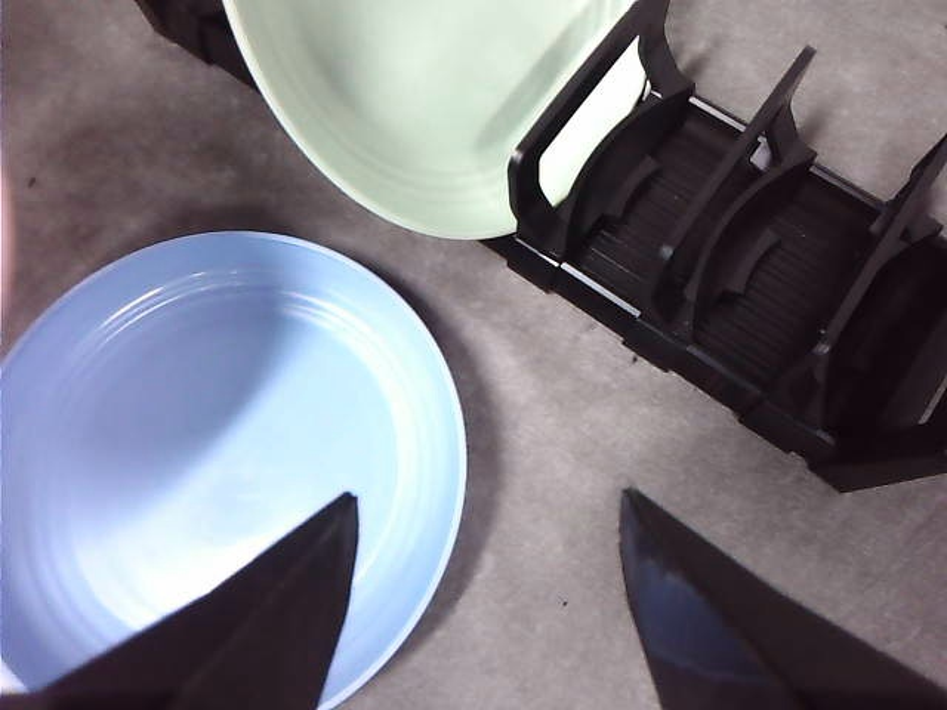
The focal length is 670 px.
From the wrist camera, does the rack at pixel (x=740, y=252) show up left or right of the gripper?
Right
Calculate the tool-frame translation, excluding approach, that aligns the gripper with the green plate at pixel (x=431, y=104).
2.2 cm to the left, then 6.8 cm up
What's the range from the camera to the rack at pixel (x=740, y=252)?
28.9 cm
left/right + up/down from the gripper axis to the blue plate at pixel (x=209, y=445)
11.6 cm to the left, then 6.6 cm down
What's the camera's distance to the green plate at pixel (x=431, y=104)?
27.2 cm
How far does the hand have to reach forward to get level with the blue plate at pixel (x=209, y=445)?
14.3 cm
